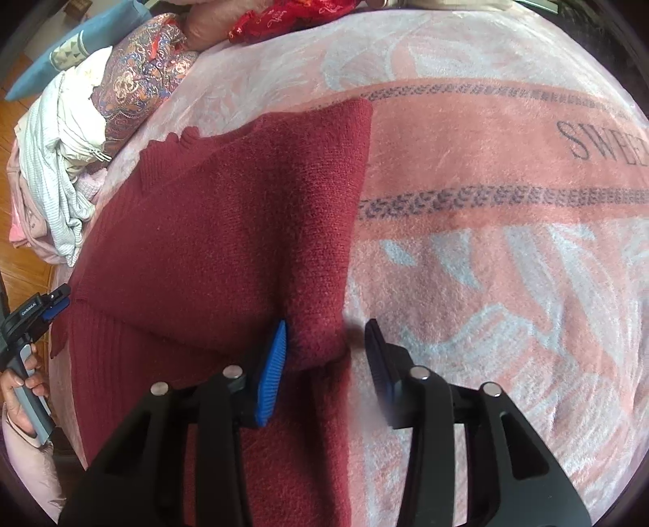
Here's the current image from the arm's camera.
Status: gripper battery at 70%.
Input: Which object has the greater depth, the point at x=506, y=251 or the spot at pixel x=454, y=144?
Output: the spot at pixel x=454, y=144
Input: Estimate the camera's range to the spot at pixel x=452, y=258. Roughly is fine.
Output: 12 cm
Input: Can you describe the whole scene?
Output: A dark red knitted garment lies on a pink and pale patterned bed cover, with black gripper jaws in the foreground. Several other cloths, including white, patterned and blue ones, are gathered toward the upper left. At the left edge, a hand holds another black gripper device with a blue tip, and some wooden floor is visible.
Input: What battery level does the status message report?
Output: The gripper battery is at 70%.
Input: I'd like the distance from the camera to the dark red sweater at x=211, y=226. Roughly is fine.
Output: 16 cm
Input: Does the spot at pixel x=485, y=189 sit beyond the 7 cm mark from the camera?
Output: yep
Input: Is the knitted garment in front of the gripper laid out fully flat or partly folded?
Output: It is partly folded, with one section lying over the rest.
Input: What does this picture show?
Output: A gripper is positioned over a dark red knitted garment lying on a pink patterned bed cover, with other fabrics piled near the edge.
